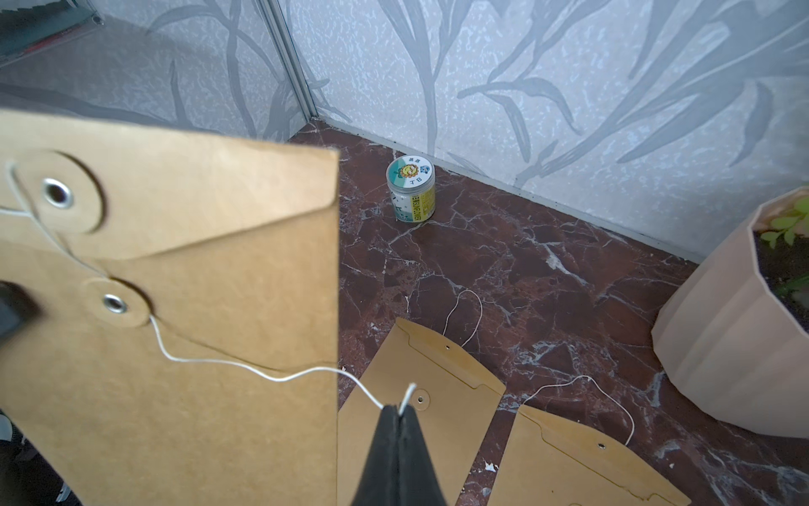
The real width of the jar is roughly 77 millimeters.
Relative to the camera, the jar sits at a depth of 487 millimeters.
